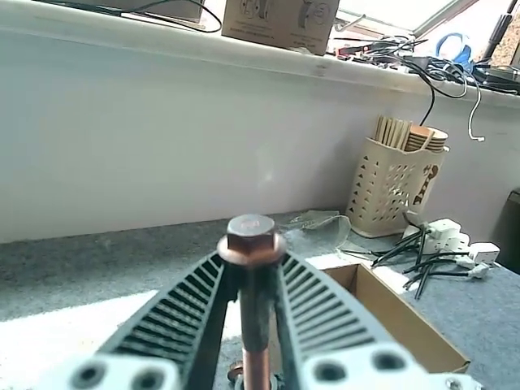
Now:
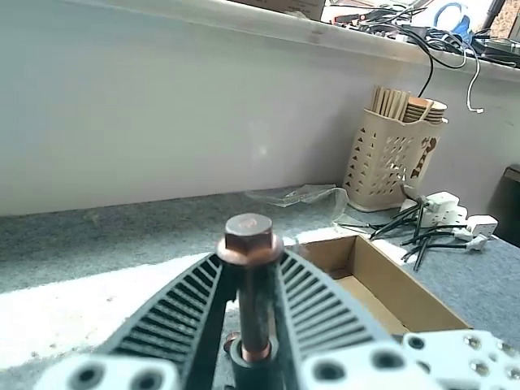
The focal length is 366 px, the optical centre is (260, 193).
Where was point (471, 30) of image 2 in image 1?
[472, 59]
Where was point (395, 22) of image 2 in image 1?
[397, 53]
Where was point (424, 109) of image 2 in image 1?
[425, 138]
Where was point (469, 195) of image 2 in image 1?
[471, 222]
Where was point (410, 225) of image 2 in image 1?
[413, 252]
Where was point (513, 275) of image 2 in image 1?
[514, 304]
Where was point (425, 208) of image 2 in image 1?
[427, 235]
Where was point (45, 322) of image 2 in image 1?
[58, 347]
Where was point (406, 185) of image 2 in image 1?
[409, 211]
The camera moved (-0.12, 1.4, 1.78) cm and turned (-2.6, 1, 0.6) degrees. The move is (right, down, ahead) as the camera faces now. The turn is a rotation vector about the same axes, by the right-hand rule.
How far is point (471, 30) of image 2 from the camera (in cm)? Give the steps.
In image 1: (472, 59)
Lens distortion: small
With the camera's turn undone = (472, 59) rotated by (2.6, -1, -0.6) degrees = (466, 39)
Shift in y = 39 - 30 = 9 px, too small to triangulate
Estimated depth ~ 84.8 cm
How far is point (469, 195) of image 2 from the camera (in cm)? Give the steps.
In image 1: (471, 222)
Lens distortion: small
With the camera's turn undone = (471, 222) rotated by (2.6, -1, -0.6) degrees = (462, 203)
Shift in y = 203 - 195 = 8 px, too small to triangulate
Estimated depth ~ 98.9 cm
